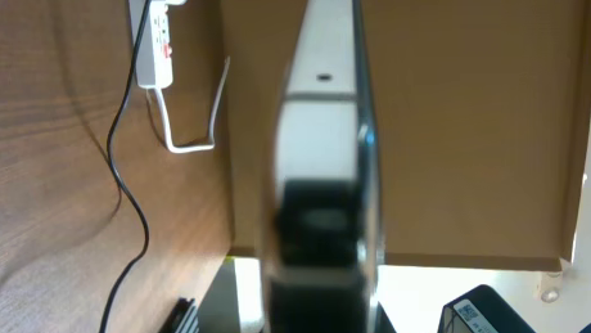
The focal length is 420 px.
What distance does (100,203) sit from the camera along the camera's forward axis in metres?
0.462

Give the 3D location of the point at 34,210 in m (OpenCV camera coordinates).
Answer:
(-0.214, 0.036, 0.366)

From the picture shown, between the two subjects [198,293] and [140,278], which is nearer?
[140,278]

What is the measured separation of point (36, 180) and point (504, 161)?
2.748 feet

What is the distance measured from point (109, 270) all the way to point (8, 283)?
144mm

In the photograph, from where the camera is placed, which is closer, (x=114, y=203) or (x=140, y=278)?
(x=114, y=203)

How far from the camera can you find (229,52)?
92.5 centimetres

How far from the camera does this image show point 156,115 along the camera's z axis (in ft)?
1.934

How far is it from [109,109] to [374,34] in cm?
57.7

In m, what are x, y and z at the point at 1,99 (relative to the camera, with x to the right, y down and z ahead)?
(-0.218, -0.050, 0.332)

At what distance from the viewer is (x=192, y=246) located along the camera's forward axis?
73.4 cm

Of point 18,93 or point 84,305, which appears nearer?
point 18,93

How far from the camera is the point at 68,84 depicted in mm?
408

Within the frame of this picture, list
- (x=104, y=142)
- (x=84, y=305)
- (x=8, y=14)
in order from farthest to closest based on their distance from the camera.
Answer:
(x=104, y=142) > (x=84, y=305) > (x=8, y=14)

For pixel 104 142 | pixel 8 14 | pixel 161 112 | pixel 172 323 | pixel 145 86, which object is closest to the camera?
pixel 8 14

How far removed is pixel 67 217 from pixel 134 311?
0.182 m

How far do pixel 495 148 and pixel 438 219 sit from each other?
200mm

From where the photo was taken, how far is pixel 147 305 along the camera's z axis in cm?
56.9

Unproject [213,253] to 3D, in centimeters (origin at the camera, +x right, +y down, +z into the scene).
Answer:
(-16.0, 17.4, 85.8)

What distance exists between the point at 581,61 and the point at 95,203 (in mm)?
910

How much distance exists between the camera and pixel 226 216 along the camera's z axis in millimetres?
941

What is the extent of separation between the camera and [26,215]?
1.169 feet

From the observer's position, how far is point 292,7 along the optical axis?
886 millimetres
